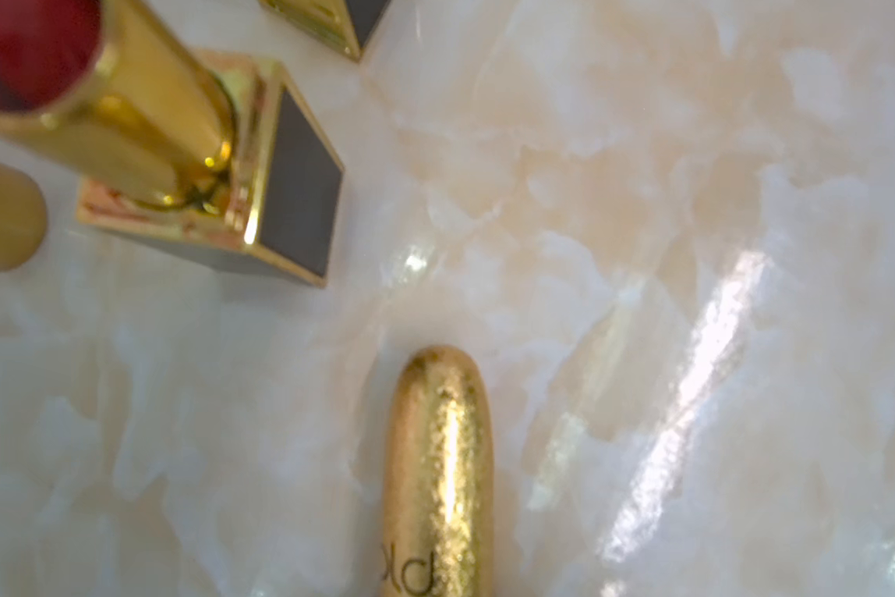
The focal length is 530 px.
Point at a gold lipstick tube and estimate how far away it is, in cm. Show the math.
Location: (437, 474)
Edges: (380, 585), (493, 585)
Span in pixels = 493 - 380 = 113 px
Real span ≈ 1.8 cm
Depth = focal length · real span / span in pixels = 530 · 1.8 / 113 = 8.4 cm
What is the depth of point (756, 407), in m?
0.099
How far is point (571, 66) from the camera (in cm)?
10.0
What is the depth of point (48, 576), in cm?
10.1
